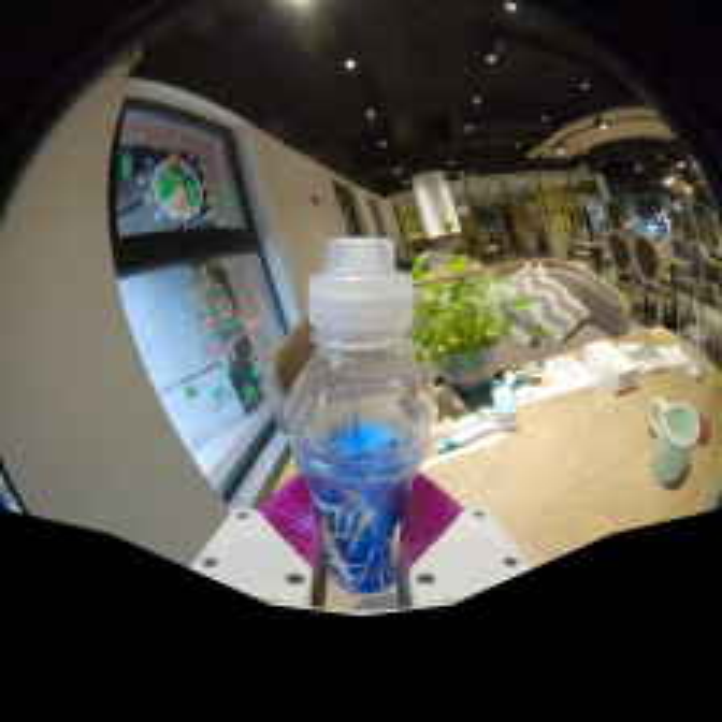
How much is the distance from the potted green plant at [472, 320] to the wooden table at [565, 468], in feet? 1.0
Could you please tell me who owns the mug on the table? I'm afraid I can't tell who owns the mug from a photo.
what depth is the spot at [472, 172] at
In feet, please. 15.0
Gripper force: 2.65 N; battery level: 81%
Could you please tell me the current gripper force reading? It is 2.65 N.
What is the depth value of the wooden table at [565, 468], in feet? 1.0
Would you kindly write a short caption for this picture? A gripper holds a plastic bottle beside a wooden table in a café-like room with a dark ceiling.
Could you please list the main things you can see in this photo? I can see a clear bottle with blue in its lower part, a potted plant, a pale green mug, a wooden table, a patterned cushion, chairs and a window.
